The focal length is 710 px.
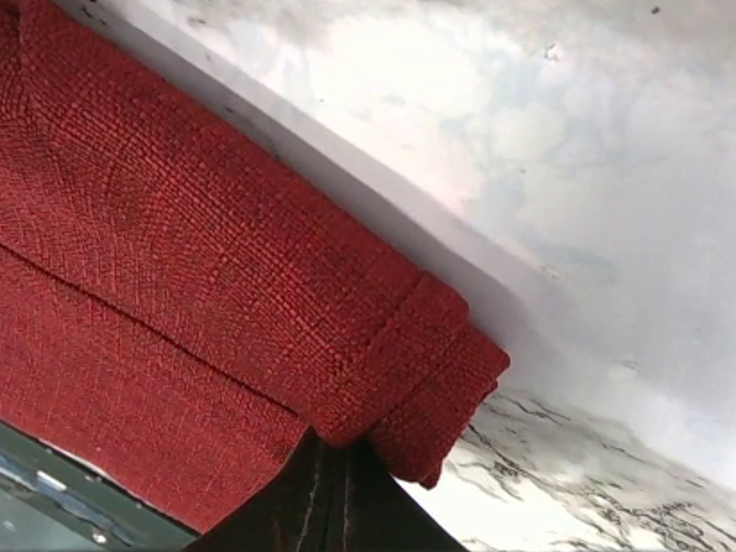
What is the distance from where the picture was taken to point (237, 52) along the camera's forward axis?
0.318 ft

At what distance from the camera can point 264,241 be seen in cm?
10.1

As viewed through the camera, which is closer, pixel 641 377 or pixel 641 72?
pixel 641 72

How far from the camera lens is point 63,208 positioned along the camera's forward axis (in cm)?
11.9

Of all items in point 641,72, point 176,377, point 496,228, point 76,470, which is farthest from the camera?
point 76,470

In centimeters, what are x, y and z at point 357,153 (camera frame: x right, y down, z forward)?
(-0.2, -1.7, 10.1)

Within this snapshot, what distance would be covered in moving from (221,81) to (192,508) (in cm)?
15.5

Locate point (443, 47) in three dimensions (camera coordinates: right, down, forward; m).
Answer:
(0.009, -0.026, 0.083)

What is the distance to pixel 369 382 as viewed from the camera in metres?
0.100

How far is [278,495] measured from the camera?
0.321ft

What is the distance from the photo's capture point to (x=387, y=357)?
0.100m

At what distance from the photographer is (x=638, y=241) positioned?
9.1 cm

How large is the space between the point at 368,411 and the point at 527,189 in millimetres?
39

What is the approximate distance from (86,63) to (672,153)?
0.254ft

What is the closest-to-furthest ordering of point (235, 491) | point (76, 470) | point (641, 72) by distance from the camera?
point (641, 72), point (235, 491), point (76, 470)

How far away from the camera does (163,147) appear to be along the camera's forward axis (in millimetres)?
100

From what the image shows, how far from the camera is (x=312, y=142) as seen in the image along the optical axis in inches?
4.06

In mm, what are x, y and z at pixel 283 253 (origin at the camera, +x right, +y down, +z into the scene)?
(-12, -3, 101)

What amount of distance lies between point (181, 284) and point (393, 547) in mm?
57

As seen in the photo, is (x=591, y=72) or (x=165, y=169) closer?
(x=591, y=72)

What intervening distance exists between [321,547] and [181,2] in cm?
7.2

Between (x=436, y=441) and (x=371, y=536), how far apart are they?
0.079ft
